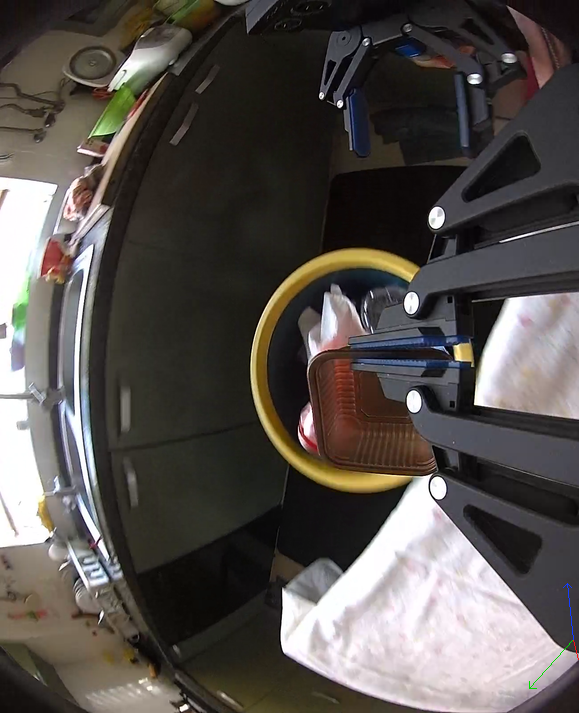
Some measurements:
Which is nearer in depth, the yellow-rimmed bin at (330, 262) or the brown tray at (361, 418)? brown tray
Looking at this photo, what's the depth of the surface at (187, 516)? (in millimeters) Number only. 611
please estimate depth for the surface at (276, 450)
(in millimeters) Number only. 917
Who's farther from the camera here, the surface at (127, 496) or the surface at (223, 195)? surface at (223, 195)
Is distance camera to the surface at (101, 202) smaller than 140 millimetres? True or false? False
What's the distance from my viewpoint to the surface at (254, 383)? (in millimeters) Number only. 316
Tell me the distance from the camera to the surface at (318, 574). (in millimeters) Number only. 379
